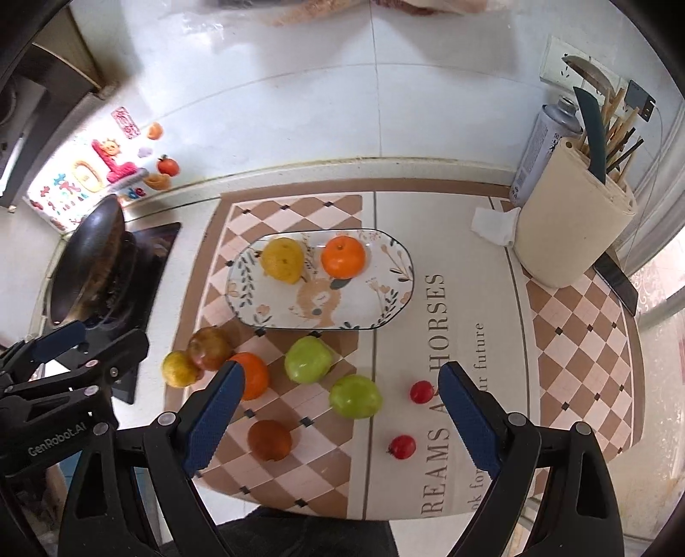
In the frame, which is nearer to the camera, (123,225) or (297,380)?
(297,380)

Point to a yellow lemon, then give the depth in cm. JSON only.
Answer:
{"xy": [283, 259], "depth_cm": 34.7}

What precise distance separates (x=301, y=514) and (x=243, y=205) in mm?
547

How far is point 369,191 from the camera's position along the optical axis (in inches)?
18.17

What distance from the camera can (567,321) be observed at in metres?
0.310

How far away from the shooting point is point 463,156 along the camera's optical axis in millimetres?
405

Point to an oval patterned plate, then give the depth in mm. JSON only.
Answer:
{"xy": [377, 300], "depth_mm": 363}

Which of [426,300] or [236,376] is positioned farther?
[426,300]

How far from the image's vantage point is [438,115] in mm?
336

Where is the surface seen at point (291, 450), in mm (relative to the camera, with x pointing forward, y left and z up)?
(299, 65, -208)

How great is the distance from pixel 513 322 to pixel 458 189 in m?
0.268

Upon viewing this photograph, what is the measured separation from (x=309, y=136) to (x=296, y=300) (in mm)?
282

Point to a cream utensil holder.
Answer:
(574,232)

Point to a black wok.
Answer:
(86, 262)

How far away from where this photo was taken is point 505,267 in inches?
14.37

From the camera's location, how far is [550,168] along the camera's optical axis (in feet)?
0.785

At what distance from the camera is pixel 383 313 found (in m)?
0.345

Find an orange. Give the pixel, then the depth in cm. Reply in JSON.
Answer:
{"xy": [343, 256], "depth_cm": 34.7}

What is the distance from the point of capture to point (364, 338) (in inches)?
13.84

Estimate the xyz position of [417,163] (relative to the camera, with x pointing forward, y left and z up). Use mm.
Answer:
(428, -140, 235)

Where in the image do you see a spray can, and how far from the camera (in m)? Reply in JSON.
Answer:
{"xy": [540, 150], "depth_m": 0.284}

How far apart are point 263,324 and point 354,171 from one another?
1.042ft
